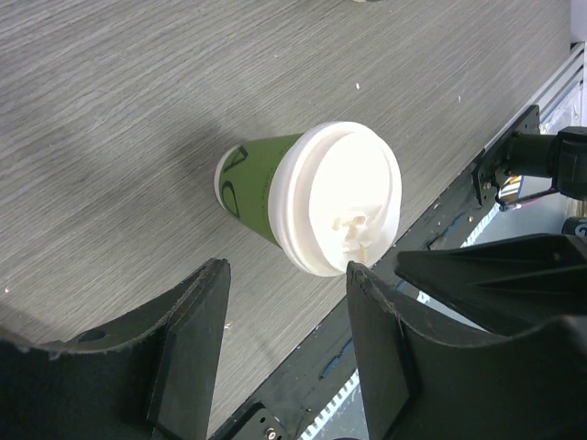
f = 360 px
Horizontally speaking, is the cup right of the tool tip?
=> Yes.
How far does the camera sit from the cup (cm)?
=> Around 17.8cm.
